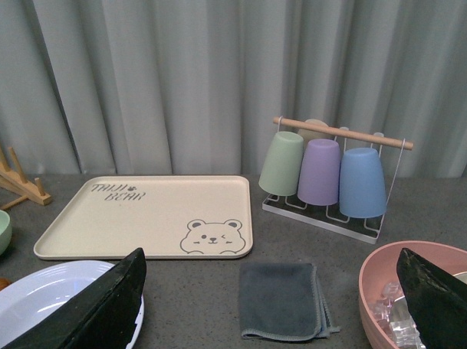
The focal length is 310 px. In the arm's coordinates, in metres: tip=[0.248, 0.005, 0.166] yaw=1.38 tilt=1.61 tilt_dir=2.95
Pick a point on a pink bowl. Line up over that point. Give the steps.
Pink bowl: at (379, 269)
Going straight down, the gripper lands: below the picture
Gap right in the picture ~ 0.173 m
Gap up in the picture ~ 0.227 m
Picture right, in the arm's axes = (cos(yaw), sin(yaw)) = (cos(1.38), sin(1.38)) = (0.190, 0.982)
Picture up, in the arm's axes = (-sin(yaw), cos(yaw)) = (-0.982, 0.190)
Move = gap right * picture right + gap up * picture up = 0.173 * (0.190, 0.982) + 0.227 * (-0.982, 0.190) = (-0.190, 0.213) m
Goal = tip + move = (0.248, 0.005) + (-0.190, 0.213) = (0.058, 0.218) m
Length of the move = sqrt((-0.190)**2 + 0.213**2) = 0.285 m
Already lined up (within 0.02 m)? 0.285 >= 0.02, so no
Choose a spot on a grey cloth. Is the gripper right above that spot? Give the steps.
Grey cloth: at (281, 300)
Going straight down, the gripper lands: below the picture
Gap right in the picture ~ 0.046 m
Gap up in the picture ~ 0.229 m
Picture right, in the arm's axes = (cos(yaw), sin(yaw)) = (cos(1.38), sin(1.38)) = (0.190, 0.982)
Picture up, in the arm's axes = (-sin(yaw), cos(yaw)) = (-0.982, 0.190)
Move = gap right * picture right + gap up * picture up = 0.046 * (0.190, 0.982) + 0.229 * (-0.982, 0.190) = (-0.216, 0.089) m
Goal = tip + move = (0.248, 0.005) + (-0.216, 0.089) = (0.032, 0.094) m
Length of the move = sqrt((-0.216)**2 + 0.089**2) = 0.234 m
Lined up (within 0.02 m)? 0.234 >= 0.02, so no
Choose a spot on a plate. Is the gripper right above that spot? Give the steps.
Plate: at (33, 298)
Going straight down, the gripper lands: below the picture
Gap right in the picture ~ -0.295 m
Gap up in the picture ~ 0.217 m
Picture right, in the arm's axes = (cos(yaw), sin(yaw)) = (cos(1.38), sin(1.38)) = (0.190, 0.982)
Picture up, in the arm's axes = (-sin(yaw), cos(yaw)) = (-0.982, 0.190)
Move = gap right * picture right + gap up * picture up = -0.295 * (0.190, 0.982) + 0.217 * (-0.982, 0.190) = (-0.269, -0.248) m
Goal = tip + move = (0.248, 0.005) + (-0.269, -0.248) = (-0.021, -0.243) m
Length of the move = sqrt((-0.269)**2 + (-0.248)**2) = 0.366 m
Lined up (within 0.02 m)? 0.366 >= 0.02, so no
